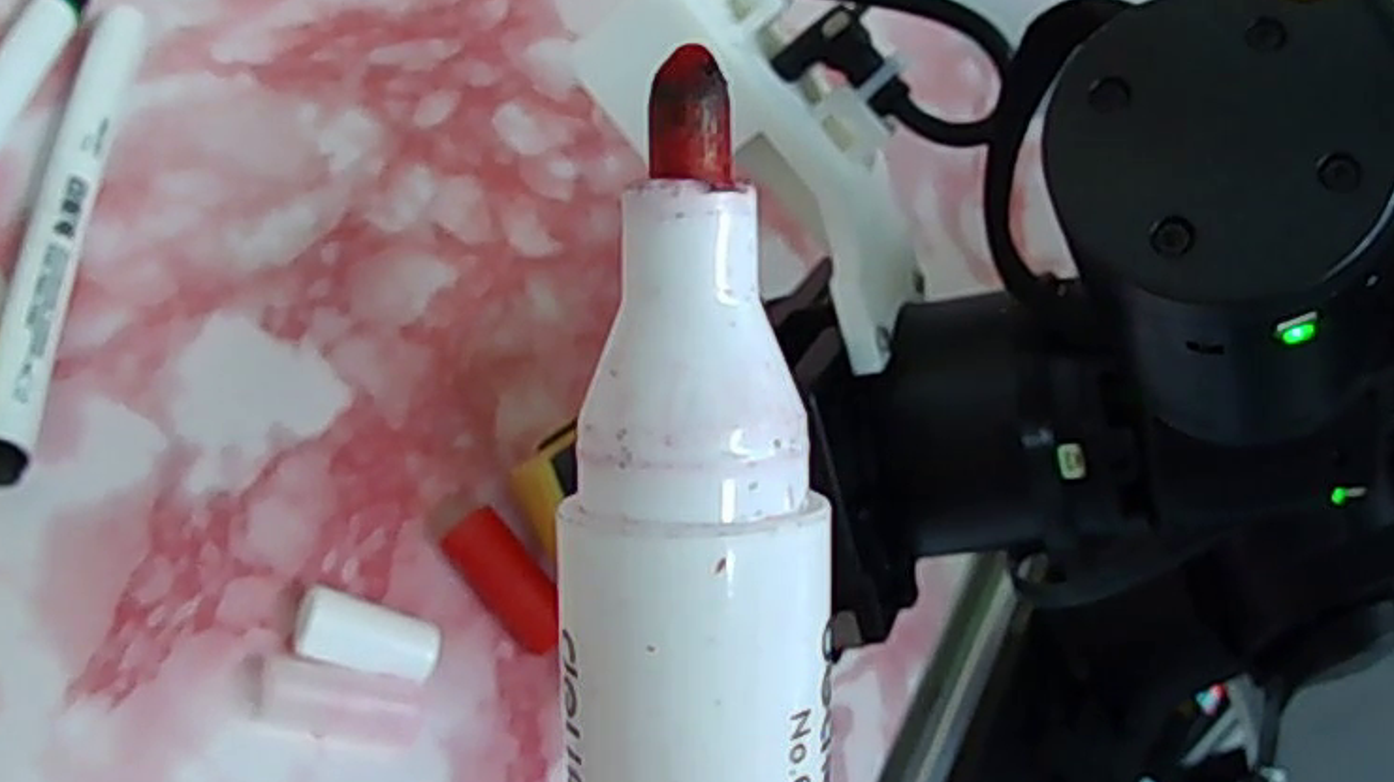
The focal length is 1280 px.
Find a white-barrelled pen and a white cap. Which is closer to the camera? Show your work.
White-barrelled pen: at (687, 619), depth ≈ 6.8 cm
White cap: at (362, 634), depth ≈ 27.4 cm
Depths: 6.8 < 27.4
Answer: white-barrelled pen
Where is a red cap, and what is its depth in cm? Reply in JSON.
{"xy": [497, 566], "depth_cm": 30.7}
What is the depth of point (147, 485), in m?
0.27
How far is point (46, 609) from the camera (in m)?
0.24
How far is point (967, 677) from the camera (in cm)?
39.1
